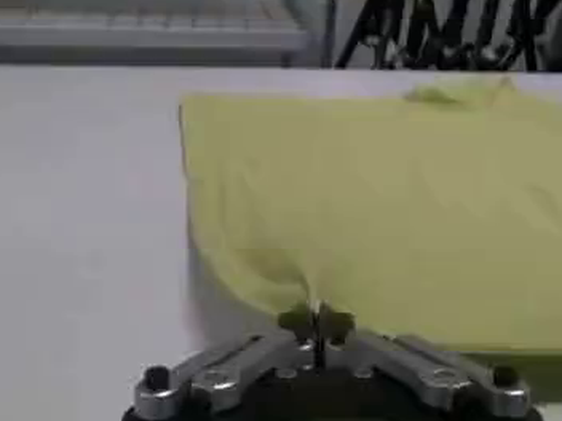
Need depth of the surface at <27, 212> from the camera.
Close to 37.2 cm.

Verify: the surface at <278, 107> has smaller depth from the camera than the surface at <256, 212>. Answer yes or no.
no

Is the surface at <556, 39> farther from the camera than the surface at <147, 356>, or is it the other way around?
The surface at <556, 39> is the more distant one.

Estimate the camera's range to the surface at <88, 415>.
It's about 23.9 cm away.

